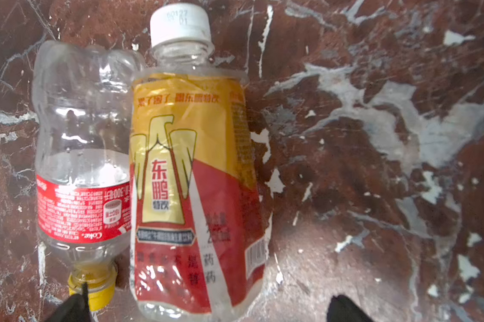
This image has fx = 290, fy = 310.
Please give the horizontal and the vertical move that line up the jaws with the yellow-and-red labelled bottle at (190, 186).
a: left: 0 cm, down: 2 cm
b: left: 0 cm, up: 2 cm
b: left: 0 cm, up: 2 cm

L/R offset to the red label at (80, 211) from the tips?
a: right: 6 cm
b: left: 6 cm
b: left: 6 cm

Tool tip moves 2 cm along its heading. Still short of the yellow-and-red labelled bottle at (190, 186) afterwards?
a: Yes
b: No
a: Yes

